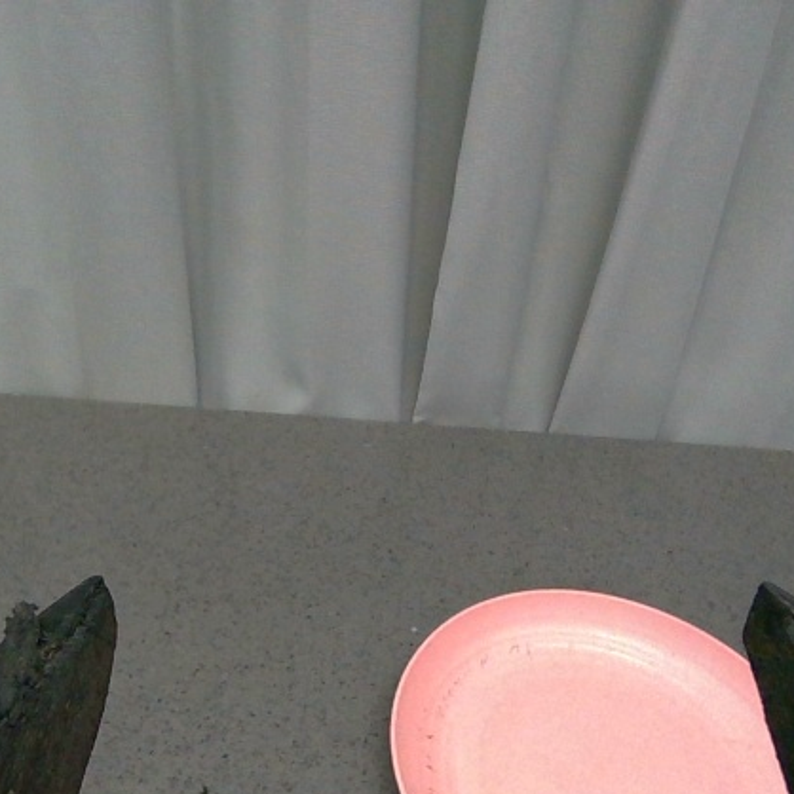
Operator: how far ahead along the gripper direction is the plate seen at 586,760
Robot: Roughly 18.9 cm
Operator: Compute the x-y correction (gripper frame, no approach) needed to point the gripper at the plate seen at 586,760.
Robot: 11.3 cm to the right / 26.6 cm down
